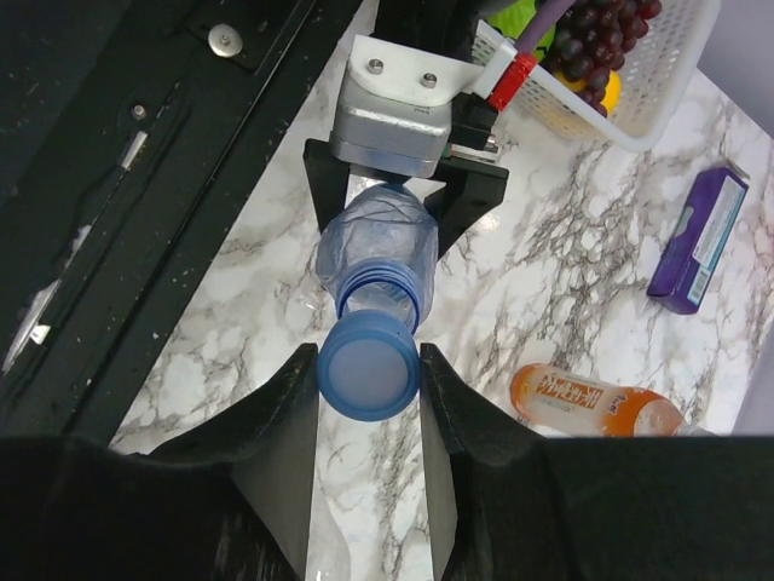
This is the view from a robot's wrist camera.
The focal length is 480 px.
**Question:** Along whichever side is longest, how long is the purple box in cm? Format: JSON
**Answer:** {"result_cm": 20.4}

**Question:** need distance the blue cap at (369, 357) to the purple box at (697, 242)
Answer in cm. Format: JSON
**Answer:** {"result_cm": 58.8}

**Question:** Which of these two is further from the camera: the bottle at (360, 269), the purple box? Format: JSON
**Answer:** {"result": "purple box"}

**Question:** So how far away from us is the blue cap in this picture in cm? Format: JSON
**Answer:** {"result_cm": 13.9}

